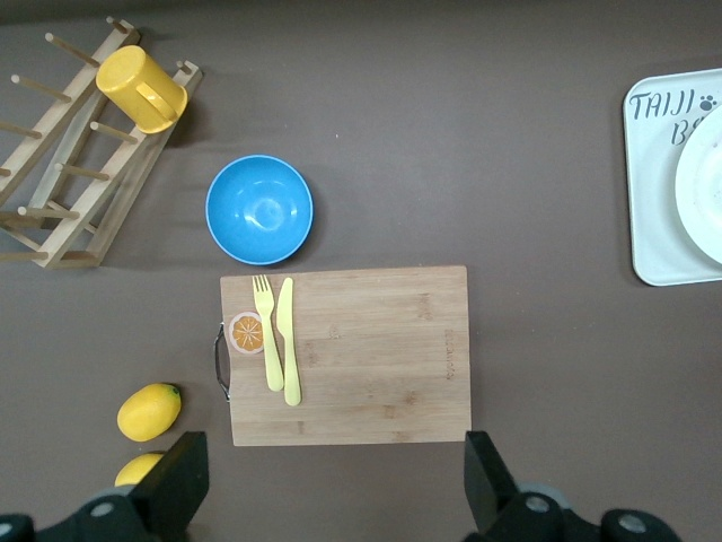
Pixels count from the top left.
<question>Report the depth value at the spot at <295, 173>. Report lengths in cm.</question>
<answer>53.4 centimeters</answer>
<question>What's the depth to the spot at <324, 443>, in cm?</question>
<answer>59.8 centimeters</answer>
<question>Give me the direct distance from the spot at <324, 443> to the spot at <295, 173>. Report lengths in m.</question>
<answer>0.362 meters</answer>
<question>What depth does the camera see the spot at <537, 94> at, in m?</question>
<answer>0.560 meters</answer>
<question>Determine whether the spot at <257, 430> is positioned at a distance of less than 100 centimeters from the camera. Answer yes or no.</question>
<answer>Yes</answer>
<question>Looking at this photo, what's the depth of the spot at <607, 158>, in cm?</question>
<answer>56.2 centimeters</answer>
